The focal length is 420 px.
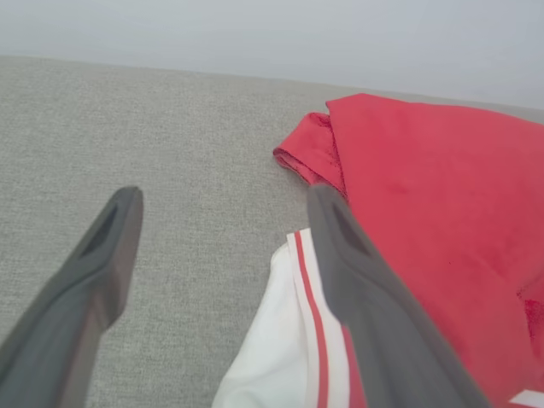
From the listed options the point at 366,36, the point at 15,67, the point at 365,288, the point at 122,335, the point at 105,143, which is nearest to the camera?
the point at 365,288

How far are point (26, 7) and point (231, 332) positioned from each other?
0.550 metres

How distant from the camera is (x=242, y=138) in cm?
36.1

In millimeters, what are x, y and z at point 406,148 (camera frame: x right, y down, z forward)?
(98, -41, 316)

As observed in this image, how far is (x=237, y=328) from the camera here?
0.234 meters

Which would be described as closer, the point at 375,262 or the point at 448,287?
the point at 375,262

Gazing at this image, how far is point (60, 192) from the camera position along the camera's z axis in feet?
0.909

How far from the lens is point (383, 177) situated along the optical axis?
0.291 meters

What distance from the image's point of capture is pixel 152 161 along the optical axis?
317 millimetres

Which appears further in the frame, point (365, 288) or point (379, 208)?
point (379, 208)

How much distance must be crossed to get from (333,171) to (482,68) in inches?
20.18

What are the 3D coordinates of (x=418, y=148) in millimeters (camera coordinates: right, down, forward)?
(108, -42, 319)

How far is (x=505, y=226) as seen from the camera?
0.271 meters

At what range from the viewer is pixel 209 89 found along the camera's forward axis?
434mm

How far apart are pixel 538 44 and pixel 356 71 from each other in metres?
0.287

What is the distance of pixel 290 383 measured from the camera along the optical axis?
0.584 feet

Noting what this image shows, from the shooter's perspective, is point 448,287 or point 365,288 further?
point 448,287

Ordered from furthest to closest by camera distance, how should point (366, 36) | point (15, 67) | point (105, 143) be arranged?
point (366, 36) → point (15, 67) → point (105, 143)

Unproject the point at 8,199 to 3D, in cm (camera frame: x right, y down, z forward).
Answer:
(-17.6, -0.3, 26.6)

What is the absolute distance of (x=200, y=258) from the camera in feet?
0.853

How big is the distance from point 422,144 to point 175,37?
413 millimetres

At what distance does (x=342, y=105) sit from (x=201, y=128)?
12.2 centimetres

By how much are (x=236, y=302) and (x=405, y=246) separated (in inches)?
4.11
